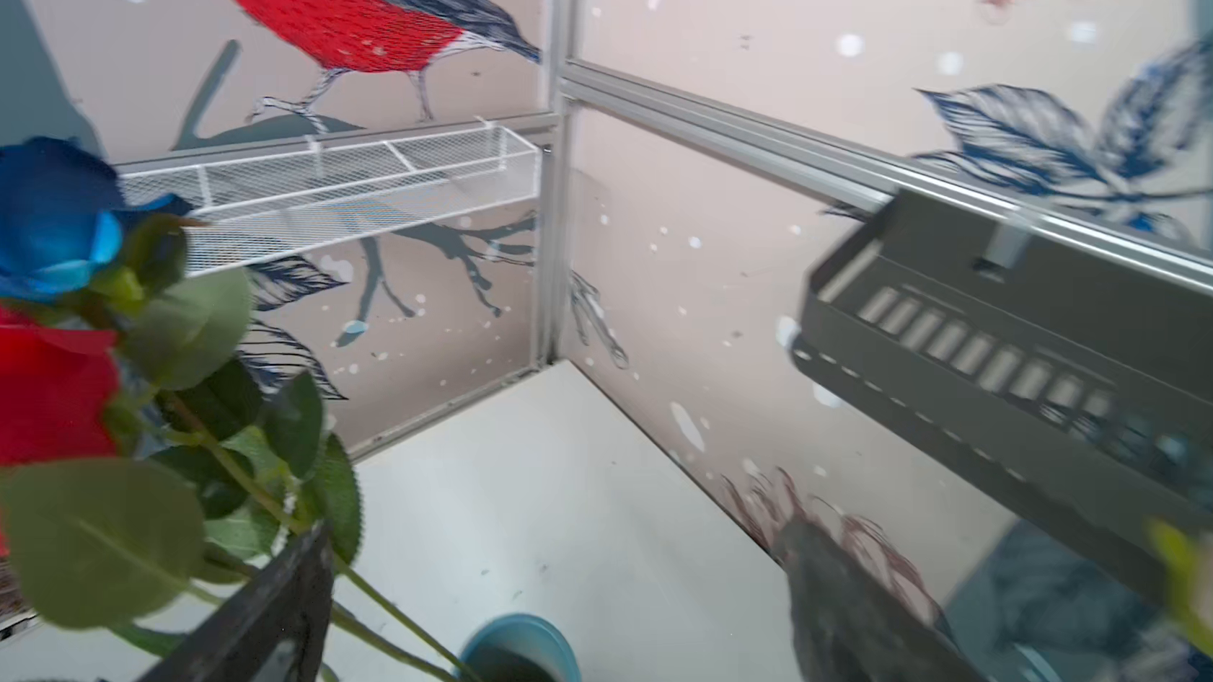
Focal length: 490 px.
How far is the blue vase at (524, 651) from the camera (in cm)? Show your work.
Actual size ≈ 6.4 cm
Opposite edges: (475, 633), (579, 673)
Apparent size = sqrt((579 - 475)^2 + (673 - 633)^2) = 111 px
Distance from the camera = focal length * actual size / apparent size = 490 * 6.4 / 111 = 28.3 cm
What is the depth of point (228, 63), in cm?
42.8
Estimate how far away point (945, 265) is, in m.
0.324
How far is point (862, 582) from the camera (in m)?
0.075
